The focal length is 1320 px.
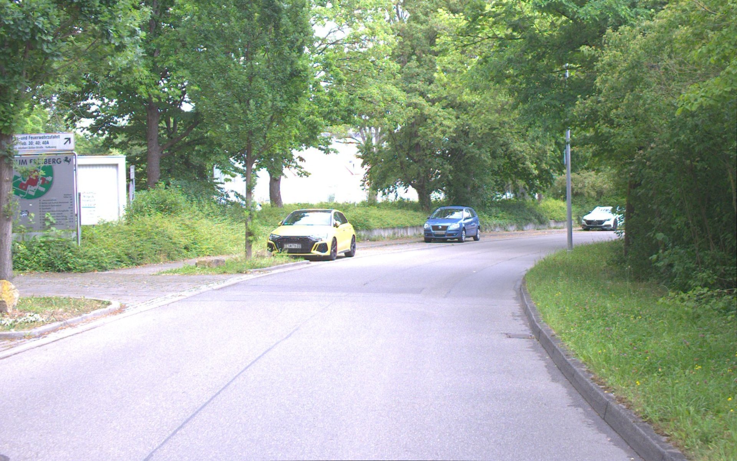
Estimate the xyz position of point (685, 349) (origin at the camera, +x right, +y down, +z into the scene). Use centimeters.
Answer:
(294, 113, 1210)

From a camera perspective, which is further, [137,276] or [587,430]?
[137,276]

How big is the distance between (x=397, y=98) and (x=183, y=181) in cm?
1041

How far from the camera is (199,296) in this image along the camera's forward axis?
2207cm

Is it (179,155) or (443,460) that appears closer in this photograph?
(443,460)

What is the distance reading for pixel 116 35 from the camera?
1692cm

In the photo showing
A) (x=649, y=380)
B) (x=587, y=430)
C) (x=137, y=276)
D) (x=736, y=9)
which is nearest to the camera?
(x=587, y=430)

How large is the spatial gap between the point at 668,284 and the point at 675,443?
15.4 metres

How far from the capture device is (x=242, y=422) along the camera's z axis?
378 inches

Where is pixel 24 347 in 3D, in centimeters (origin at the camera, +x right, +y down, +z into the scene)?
(-368, 130, 1417)

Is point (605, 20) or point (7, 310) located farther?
point (605, 20)

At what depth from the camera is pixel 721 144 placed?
17943 millimetres

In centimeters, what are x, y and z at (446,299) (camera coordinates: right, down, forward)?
(138, 125, 2266)

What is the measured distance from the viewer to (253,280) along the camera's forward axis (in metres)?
26.6

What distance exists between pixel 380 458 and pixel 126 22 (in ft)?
34.0

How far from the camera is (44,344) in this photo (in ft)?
47.8

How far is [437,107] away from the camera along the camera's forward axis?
57.4m

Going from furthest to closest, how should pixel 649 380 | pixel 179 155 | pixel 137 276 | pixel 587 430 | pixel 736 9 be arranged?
pixel 179 155, pixel 137 276, pixel 736 9, pixel 649 380, pixel 587 430

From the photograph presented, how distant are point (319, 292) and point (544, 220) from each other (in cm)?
4978

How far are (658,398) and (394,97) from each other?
43.0 metres

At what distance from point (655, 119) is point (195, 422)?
1155 centimetres

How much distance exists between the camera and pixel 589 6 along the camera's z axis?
25215mm

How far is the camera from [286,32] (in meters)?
31.6
